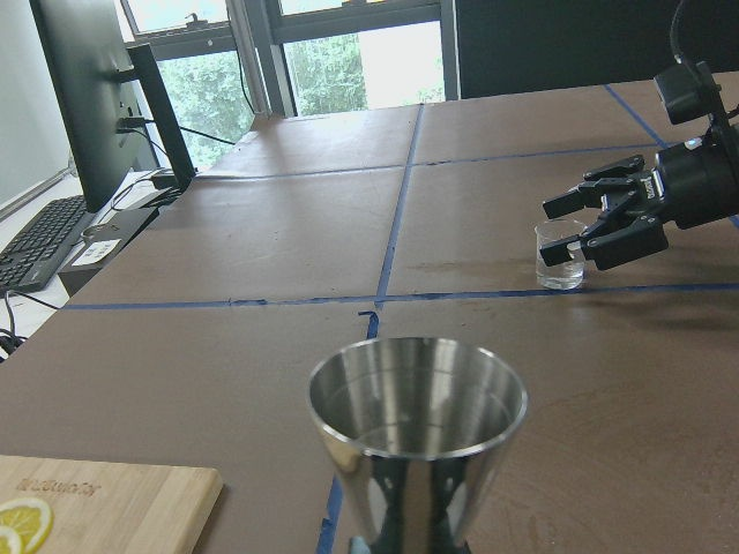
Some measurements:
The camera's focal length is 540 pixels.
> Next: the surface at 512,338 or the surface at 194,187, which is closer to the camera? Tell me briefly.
The surface at 512,338 is closer to the camera.
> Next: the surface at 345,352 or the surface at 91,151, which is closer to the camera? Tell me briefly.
The surface at 345,352 is closer to the camera.
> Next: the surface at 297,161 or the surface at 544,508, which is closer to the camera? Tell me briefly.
The surface at 544,508 is closer to the camera.
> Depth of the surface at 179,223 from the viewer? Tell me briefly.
Looks like 83.1 cm.
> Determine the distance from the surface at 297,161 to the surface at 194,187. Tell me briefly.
That's roughly 19.3 cm.
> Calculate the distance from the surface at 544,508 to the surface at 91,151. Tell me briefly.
Looks like 78.9 cm.
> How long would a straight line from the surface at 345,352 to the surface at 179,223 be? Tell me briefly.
67.9 cm
